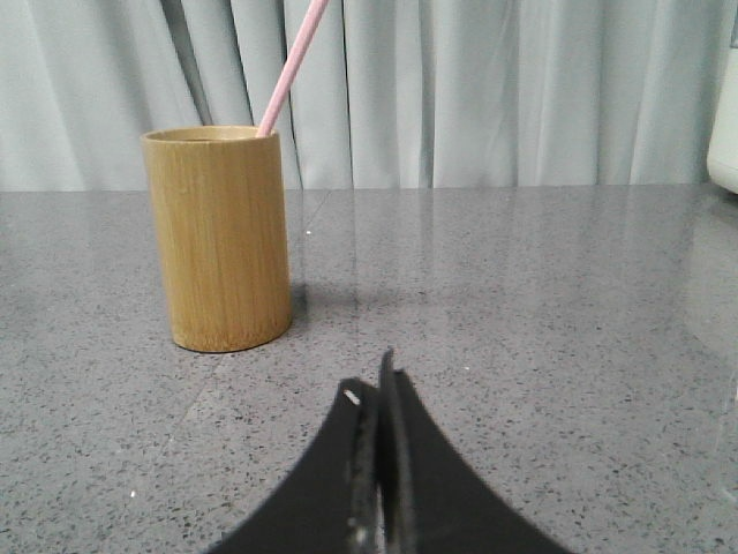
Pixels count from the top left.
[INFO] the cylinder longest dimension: 0.151 metres
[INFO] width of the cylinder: 0.076 metres
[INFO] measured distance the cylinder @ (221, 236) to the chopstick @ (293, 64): 0.106 metres
